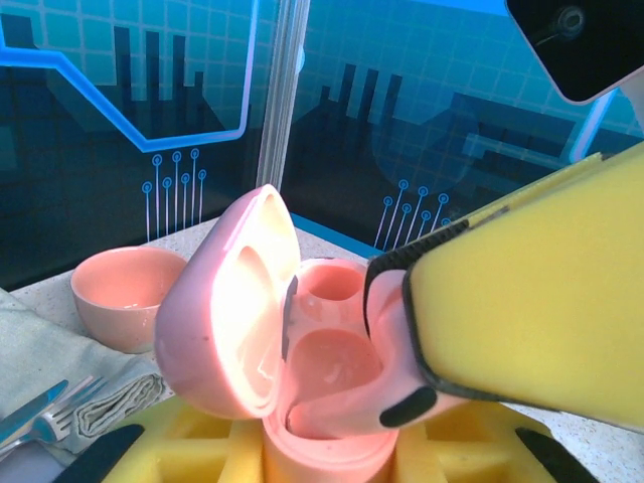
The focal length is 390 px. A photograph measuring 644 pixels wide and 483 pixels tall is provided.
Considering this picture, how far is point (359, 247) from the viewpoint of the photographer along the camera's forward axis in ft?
2.465

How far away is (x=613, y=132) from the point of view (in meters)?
0.522

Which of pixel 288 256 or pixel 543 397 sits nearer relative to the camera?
pixel 543 397

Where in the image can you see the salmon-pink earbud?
[387,347]

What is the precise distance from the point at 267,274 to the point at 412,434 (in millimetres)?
39

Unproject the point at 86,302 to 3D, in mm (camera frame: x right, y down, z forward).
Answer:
(-213, 56, 351)

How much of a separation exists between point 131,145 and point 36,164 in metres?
0.120

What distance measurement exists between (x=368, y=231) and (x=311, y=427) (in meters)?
0.695

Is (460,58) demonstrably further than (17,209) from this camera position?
Yes

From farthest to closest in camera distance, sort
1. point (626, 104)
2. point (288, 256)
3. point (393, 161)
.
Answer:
1. point (393, 161)
2. point (626, 104)
3. point (288, 256)

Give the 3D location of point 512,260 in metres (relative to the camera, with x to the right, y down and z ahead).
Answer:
(0.021, 0.002, 0.042)

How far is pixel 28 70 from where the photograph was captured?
1.297ft

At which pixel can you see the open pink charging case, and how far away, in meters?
[322,377], 0.070 meters

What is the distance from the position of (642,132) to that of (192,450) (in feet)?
2.128

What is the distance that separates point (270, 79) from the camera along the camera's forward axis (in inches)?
28.25

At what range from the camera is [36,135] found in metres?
0.423

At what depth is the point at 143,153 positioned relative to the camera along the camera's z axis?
0.549 metres

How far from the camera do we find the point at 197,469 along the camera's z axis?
6.5 centimetres

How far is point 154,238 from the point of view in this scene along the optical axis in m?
0.624
